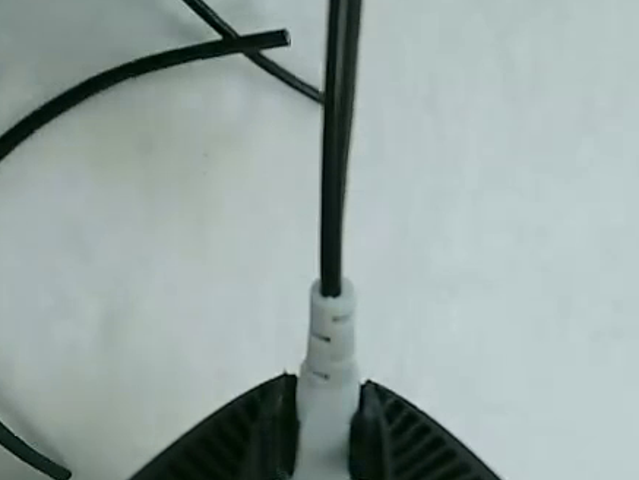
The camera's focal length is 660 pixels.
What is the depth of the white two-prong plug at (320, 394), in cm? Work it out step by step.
Actual size ≈ 1.2 cm
Edge pixels: (295, 394), (358, 396)
Size in pixels = √((358 - 295)² + (396 - 394)²) = 63 px
Depth = focal length × actual size / size in pixels = 660 × 1.2 / 63 = 12.6 cm
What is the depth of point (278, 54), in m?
0.19
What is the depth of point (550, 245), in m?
0.21
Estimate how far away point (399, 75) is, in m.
0.19
